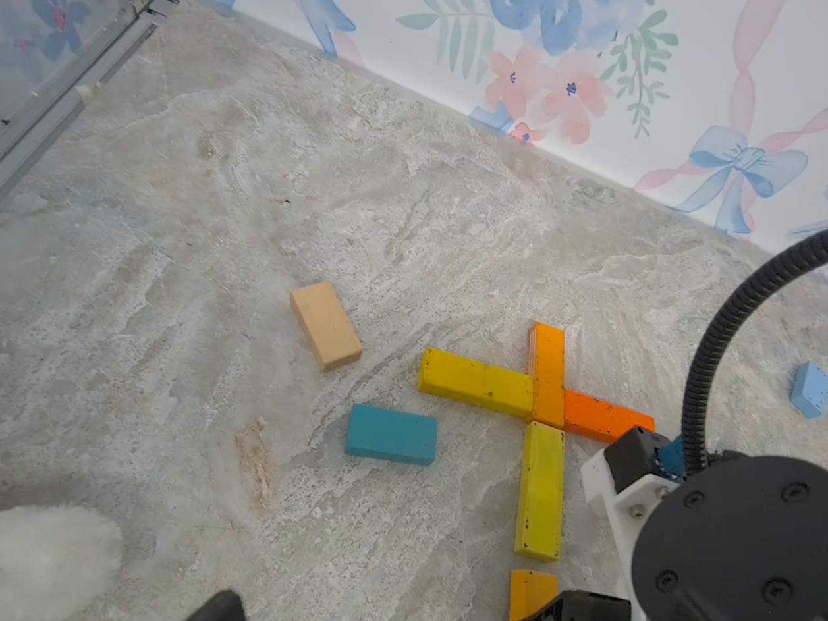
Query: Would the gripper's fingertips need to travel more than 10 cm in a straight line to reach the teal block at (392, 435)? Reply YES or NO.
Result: YES
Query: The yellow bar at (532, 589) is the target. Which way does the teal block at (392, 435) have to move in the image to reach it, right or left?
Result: right
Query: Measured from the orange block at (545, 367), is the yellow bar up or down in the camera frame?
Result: down
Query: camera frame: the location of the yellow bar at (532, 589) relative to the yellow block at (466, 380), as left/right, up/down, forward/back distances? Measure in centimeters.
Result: 4.1 cm to the right, 12.0 cm down and 5.3 cm back
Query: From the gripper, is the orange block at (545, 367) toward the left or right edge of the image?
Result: right
